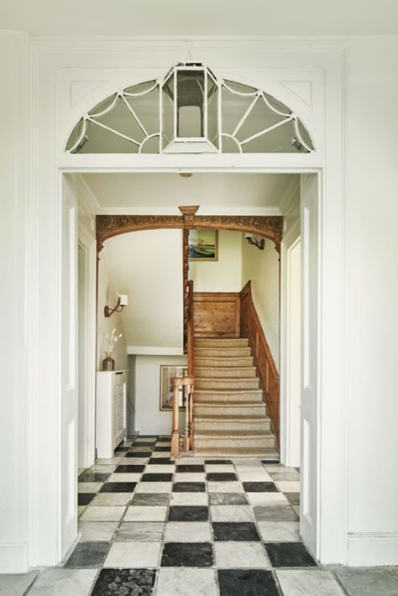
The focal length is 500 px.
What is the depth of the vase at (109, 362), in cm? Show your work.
Edges: (107, 353), (107, 371)
Physical size: about 20.7 cm
Apparent size = 371 - 353 = 18 px
Depth = focal length * physical size / apparent size = 500 * 20.7 / 18 = 575.0 cm
